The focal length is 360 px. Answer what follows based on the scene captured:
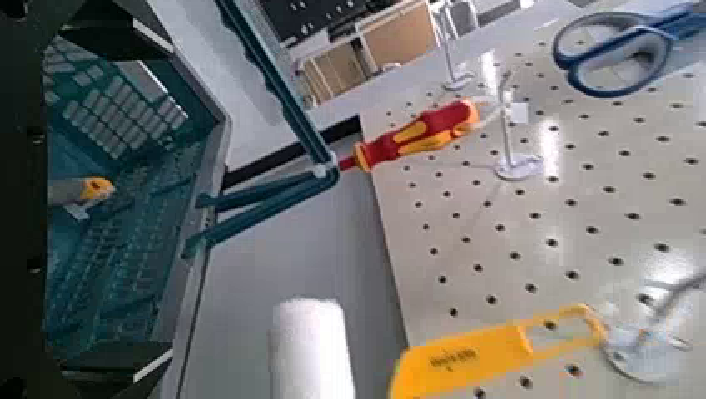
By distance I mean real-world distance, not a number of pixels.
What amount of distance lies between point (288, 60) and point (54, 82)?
181.87 inches

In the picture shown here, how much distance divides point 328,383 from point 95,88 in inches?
13.26

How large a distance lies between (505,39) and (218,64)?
261.2cm

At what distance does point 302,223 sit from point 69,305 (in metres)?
0.244

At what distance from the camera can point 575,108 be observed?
1.136 feet

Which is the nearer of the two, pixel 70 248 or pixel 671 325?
pixel 671 325

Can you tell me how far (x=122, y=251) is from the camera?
288mm

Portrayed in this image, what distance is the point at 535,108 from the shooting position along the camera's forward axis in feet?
1.207

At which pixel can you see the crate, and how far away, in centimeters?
[134,117], 35.7 centimeters

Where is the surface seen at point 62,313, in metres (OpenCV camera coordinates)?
(-0.220, 0.084, 0.269)

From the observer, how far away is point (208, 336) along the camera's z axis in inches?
15.75

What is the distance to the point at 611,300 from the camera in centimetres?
23.0

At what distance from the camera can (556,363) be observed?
0.221 meters

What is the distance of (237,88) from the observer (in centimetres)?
283.8

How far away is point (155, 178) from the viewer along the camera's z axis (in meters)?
0.346

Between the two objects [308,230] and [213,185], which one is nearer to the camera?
[213,185]

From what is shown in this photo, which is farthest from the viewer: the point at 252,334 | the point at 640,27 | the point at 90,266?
the point at 252,334

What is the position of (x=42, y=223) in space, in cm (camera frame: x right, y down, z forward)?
(-5.9, 0.4, 6.8)
